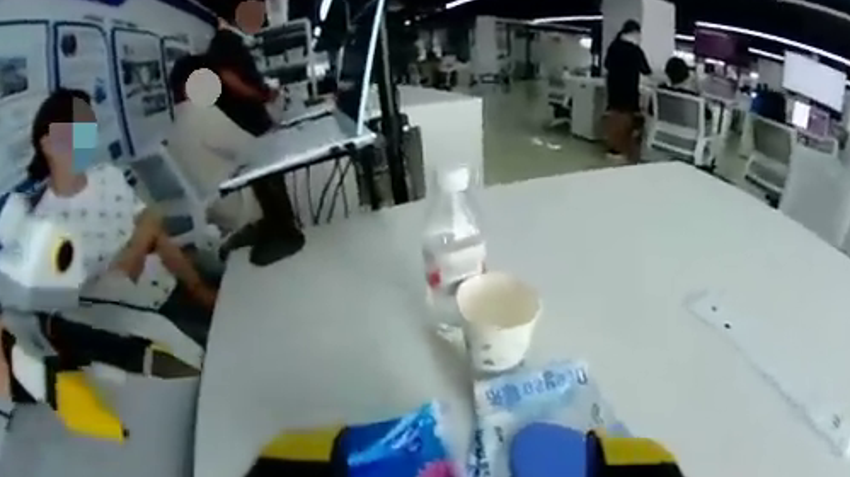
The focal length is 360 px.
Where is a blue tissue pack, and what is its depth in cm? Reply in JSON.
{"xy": [406, 474], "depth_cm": 21.1}
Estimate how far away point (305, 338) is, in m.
0.374
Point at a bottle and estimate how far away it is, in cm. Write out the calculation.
Position in the image: (455, 249)
Endpoints: (423, 252), (484, 252)
Span in the image = 484 − 423 = 61 px
Actual span ≈ 5.3 cm
Depth = focal length × actual span / span in the image = 360 × 5.3 / 61 = 31.3 cm
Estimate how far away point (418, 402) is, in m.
0.304
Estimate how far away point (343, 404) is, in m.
0.302
